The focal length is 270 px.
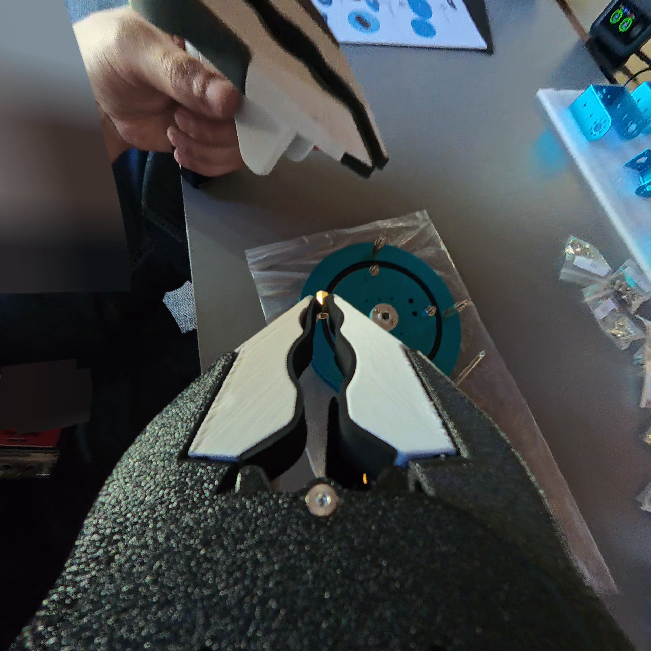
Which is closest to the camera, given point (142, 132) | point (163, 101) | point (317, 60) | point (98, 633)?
point (98, 633)

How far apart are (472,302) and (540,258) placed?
0.332 ft

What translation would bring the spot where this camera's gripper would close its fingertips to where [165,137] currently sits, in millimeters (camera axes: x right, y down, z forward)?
(-111, -117, 39)

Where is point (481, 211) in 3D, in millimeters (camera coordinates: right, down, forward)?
(158, -115, 276)

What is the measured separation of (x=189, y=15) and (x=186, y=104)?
0.042m

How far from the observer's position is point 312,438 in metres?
0.186

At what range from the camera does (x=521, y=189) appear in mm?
294

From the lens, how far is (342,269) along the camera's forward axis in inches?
7.90

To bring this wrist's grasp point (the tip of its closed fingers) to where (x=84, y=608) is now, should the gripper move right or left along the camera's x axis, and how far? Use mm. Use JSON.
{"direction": "left", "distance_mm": 34}

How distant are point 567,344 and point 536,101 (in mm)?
322

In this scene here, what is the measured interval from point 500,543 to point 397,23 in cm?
50.9

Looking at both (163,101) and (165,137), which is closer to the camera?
(163,101)

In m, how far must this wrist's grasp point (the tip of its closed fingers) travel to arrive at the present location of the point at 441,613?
0.128

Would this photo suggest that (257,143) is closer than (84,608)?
No

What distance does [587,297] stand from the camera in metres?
0.261

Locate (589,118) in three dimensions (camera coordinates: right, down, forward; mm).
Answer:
(318, -249, 329)

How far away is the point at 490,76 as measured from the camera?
0.346 m

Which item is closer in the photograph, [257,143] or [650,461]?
[257,143]

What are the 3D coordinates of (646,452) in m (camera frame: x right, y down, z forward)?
(0.264, 0.105, 0.225)

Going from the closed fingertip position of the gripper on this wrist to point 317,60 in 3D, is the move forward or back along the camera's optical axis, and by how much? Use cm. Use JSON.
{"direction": "back", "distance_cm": 2.0}

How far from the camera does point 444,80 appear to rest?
0.327 m

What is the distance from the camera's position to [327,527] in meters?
0.049

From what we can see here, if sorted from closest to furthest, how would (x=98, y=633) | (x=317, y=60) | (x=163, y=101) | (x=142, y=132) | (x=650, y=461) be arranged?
(x=98, y=633) → (x=317, y=60) → (x=163, y=101) → (x=142, y=132) → (x=650, y=461)

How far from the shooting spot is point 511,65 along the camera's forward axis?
36.0cm

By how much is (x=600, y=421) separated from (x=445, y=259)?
0.185m

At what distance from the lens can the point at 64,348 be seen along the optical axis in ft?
1.016

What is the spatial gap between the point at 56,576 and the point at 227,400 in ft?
1.128
